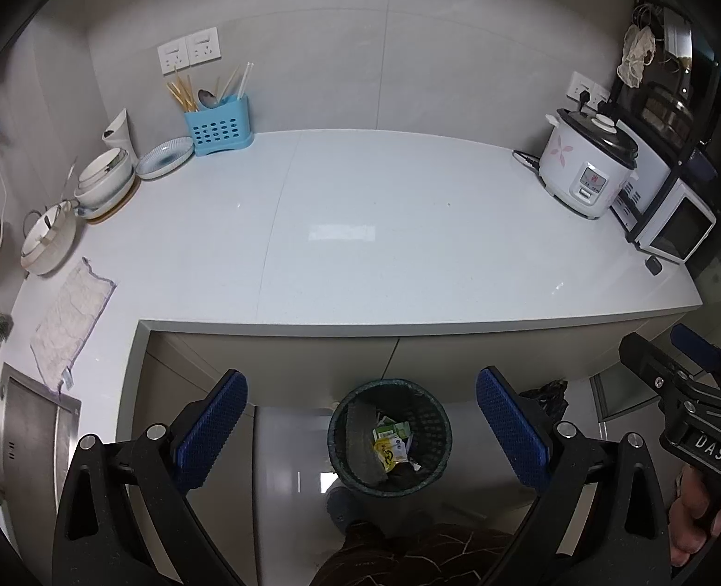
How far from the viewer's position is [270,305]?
37.4 centimetres

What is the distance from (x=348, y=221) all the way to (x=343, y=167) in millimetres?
169

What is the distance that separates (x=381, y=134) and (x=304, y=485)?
1208mm

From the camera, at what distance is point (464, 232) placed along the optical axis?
1.545 ft

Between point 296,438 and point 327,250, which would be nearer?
point 327,250

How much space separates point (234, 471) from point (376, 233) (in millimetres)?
835

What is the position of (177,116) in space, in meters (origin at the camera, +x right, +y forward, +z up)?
(-0.501, 0.552, 0.485)

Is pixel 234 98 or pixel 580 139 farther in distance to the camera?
pixel 234 98

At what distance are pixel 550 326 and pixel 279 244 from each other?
1.535 feet

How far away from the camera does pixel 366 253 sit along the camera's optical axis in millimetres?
430

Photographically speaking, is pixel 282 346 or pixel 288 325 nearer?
pixel 288 325

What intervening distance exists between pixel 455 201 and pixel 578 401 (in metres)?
1.332

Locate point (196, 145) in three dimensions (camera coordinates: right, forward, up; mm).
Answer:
(-416, 568, 374)

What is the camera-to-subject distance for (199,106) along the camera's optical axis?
0.485m

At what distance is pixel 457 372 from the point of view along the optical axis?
643mm

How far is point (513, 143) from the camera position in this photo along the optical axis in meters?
0.670

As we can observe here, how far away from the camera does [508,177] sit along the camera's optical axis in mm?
595

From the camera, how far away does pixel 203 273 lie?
1.305ft

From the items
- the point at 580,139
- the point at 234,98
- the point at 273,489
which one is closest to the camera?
the point at 580,139

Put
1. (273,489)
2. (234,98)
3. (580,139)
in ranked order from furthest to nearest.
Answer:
(273,489) → (234,98) → (580,139)

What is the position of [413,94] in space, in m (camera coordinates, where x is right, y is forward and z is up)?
(0.131, 0.573, 0.490)

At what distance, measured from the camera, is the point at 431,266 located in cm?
42.3

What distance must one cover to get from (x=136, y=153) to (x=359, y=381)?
3.120 feet
